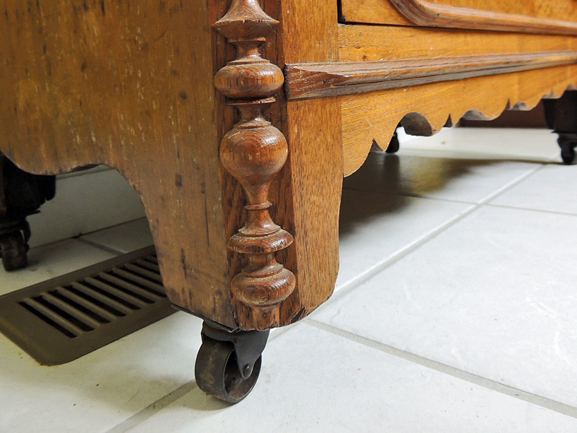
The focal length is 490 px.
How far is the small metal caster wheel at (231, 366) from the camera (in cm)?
25.8
